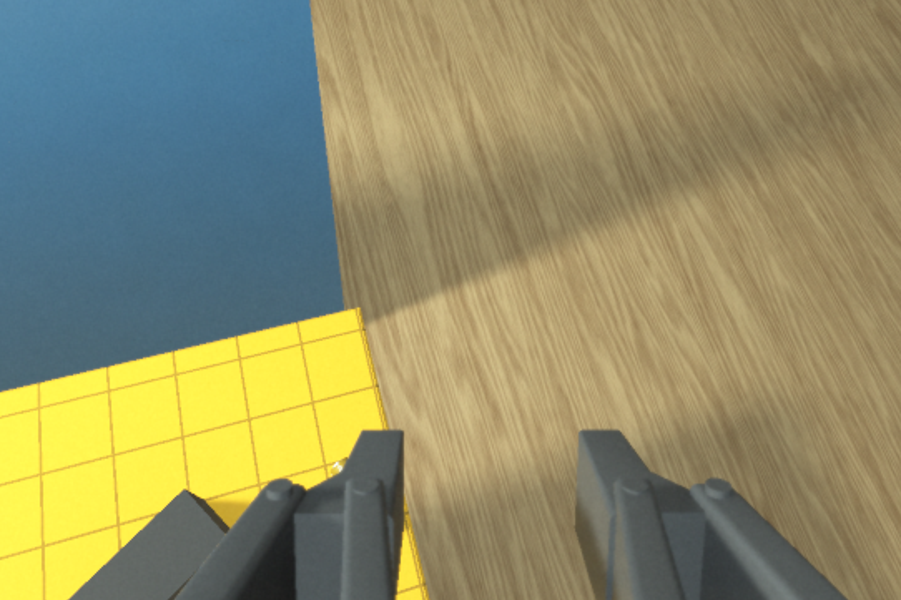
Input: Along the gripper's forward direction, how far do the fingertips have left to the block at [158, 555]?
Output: Roughly 22.0 centimeters ahead of the tips.
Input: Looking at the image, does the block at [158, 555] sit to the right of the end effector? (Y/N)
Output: N
